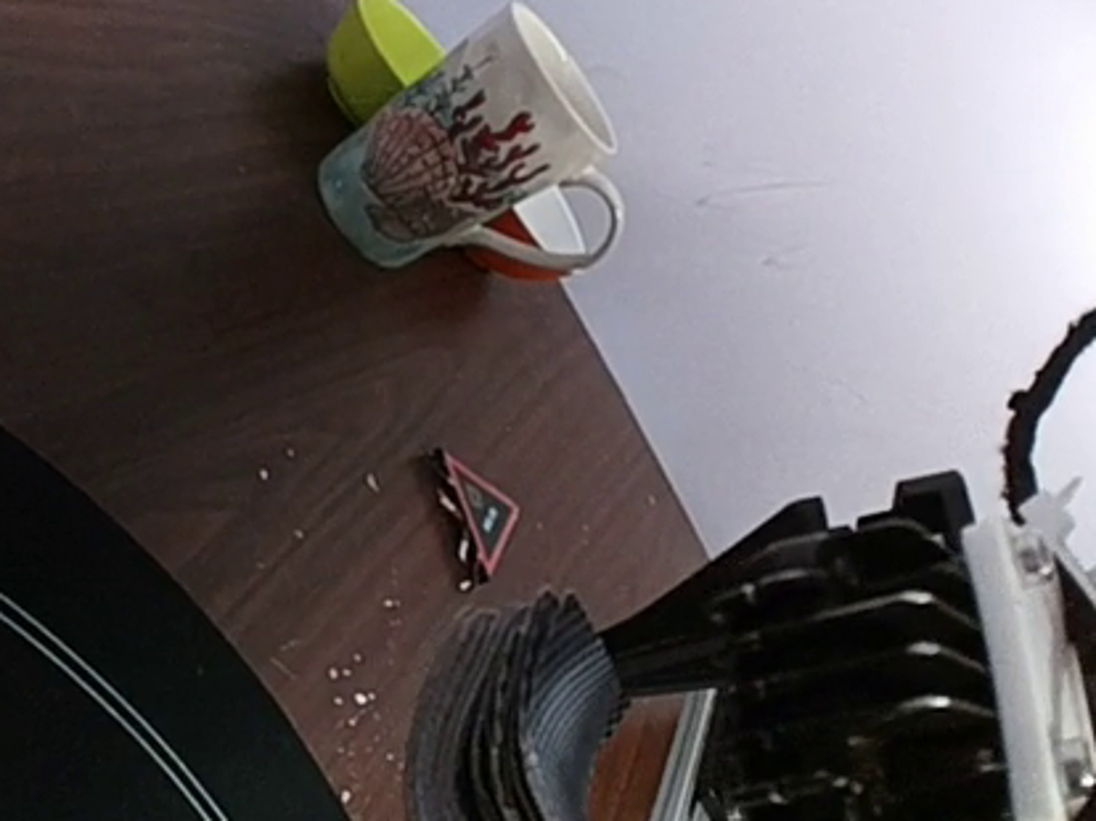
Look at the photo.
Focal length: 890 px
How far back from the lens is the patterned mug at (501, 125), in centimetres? I'd say 39.9 centimetres.
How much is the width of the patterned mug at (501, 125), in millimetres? Somewhere near 146 millimetres.
